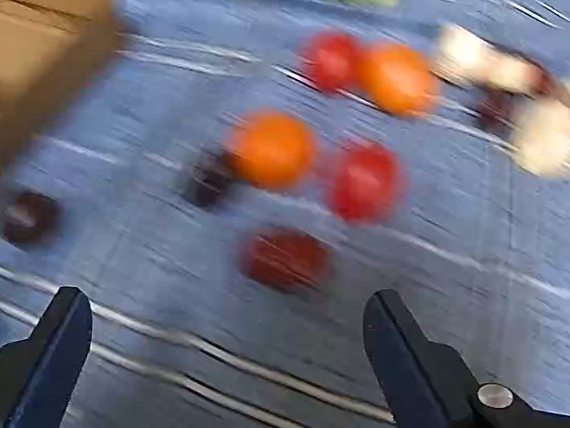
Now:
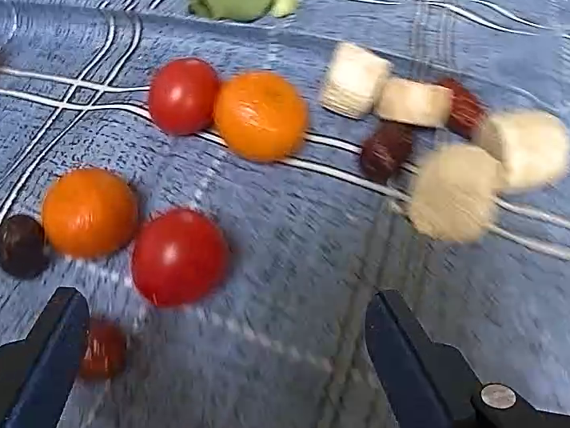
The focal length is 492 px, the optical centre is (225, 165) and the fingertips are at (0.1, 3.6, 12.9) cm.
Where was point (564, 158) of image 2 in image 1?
out of view
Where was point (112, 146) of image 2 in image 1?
[273, 101]
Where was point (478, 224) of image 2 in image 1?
[564, 166]
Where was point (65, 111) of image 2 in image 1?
[213, 74]
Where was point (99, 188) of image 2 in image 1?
[293, 127]
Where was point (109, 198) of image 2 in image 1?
[300, 136]
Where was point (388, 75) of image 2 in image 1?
[483, 52]
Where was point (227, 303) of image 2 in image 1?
[397, 220]
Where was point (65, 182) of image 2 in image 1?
[263, 121]
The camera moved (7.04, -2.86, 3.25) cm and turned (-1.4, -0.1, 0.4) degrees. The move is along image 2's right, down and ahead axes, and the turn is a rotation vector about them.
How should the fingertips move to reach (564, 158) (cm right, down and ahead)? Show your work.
Match in image 1: out of view, so can't triangulate
Estimated depth ~ 15.8 cm
Right of the camera ~ 13.2 cm
Down from the camera ~ -0.2 cm
Offset = (right, down, depth) - fingertips = (13.2, -0.2, 15.8) - (0.1, 3.6, 12.9) = (13.1, -3.8, 2.9) cm
Would closing now pinch that exact spot? no
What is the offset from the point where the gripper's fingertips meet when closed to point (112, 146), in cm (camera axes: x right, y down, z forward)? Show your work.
Match in image 1: (273, 101)
Lens distortion: small
Corrected for the turn = (273, 101) rotated by (1.4, 0.1, -0.4) degrees = (274, 88)
Disparity in x = 274 - 112 = 162 px
Pixels from centre = 274 - 225 = 49 px
Depth = (focal length * move right - pixels from centre * move ahead) / disparity = (492 * 7.04 - 49 * 3.25) / 162 = (3463.68 - 159.25) / 162 = 3304.43 / 162 = 20.4 cm
Right of the camera = (x - centre x) * depth / focal length = (112 - 225) * 20.4 / 492 = -4.7 cm
Down from the camera = (y - centre y) * depth / focal length = (146 - 165) * 20.4 / 492 = -0.8 cm
Offset = (right, down, depth) - fingertips = (-4.7, -0.8, 20.4) - (0.1, 3.6, 12.9) = (-4.8, -4.4, 7.5) cm
Would closing now pinch that exact spot? no
